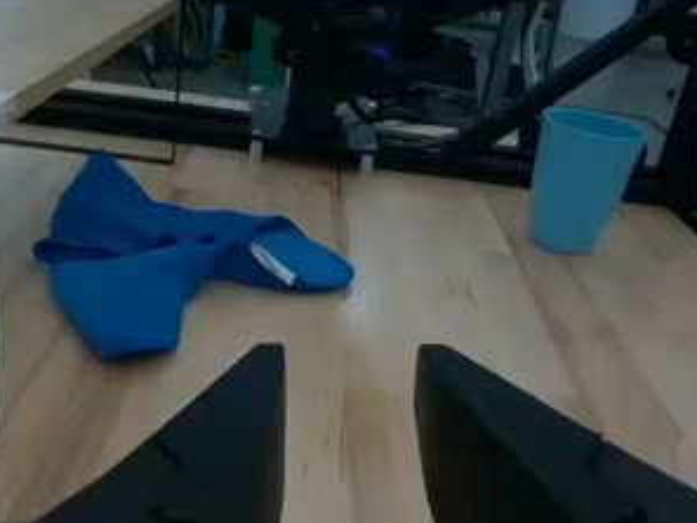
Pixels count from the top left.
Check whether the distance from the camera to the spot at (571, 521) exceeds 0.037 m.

yes

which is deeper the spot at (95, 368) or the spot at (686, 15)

spot at (686, 15)

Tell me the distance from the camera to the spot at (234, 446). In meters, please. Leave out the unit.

0.073

